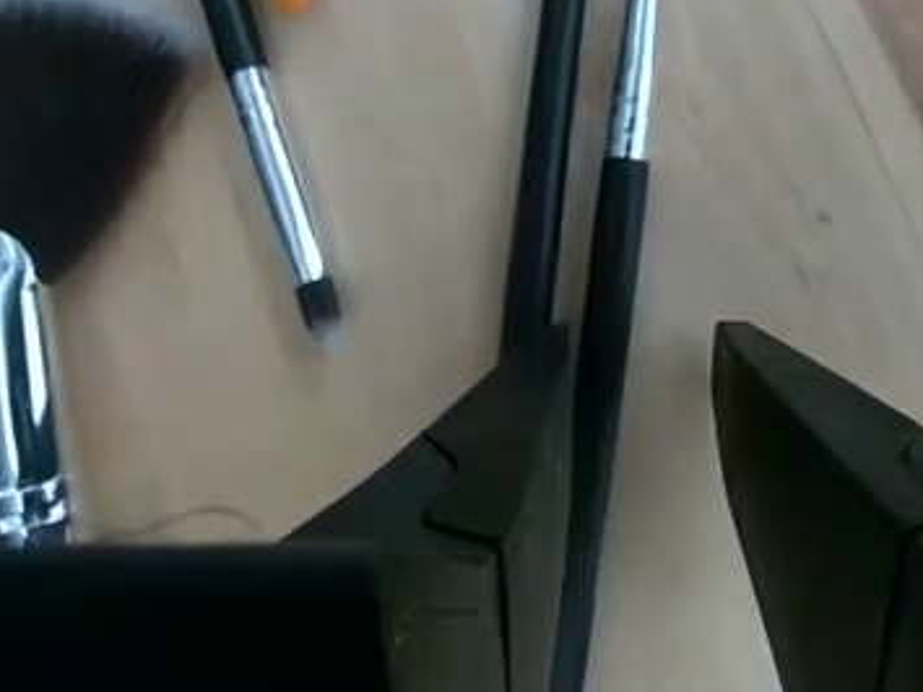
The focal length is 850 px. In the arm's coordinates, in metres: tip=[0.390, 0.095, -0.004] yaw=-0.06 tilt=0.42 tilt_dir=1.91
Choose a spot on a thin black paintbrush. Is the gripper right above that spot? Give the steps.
Thin black paintbrush: pixel (620, 206)
Where the gripper would land: (662, 363)
Gap right in the image ≈ -0.005 m
Gap up in the image ≈ 0.022 m
Image right, in the arm's axes = (cos(yaw), sin(yaw)) = (cos(-0.06), sin(-0.06)) = (0.998, -0.060)
Image up, in the arm's axes = (-sin(yaw), cos(yaw)) = (0.060, 0.998)
Move = gap right × image right + gap up × image up = -0.005 × (0.998, -0.060) + 0.022 × (0.060, 0.998) = (-0.004, 0.022) m
Goal = tip + move = (0.390, 0.095) + (-0.004, 0.022) = (0.386, 0.117) m
Length of the move = √((-0.004)² + 0.022²) = 0.022 m
Lined up (within 0.02 m)? 0.022 ≥ 0.02, so no
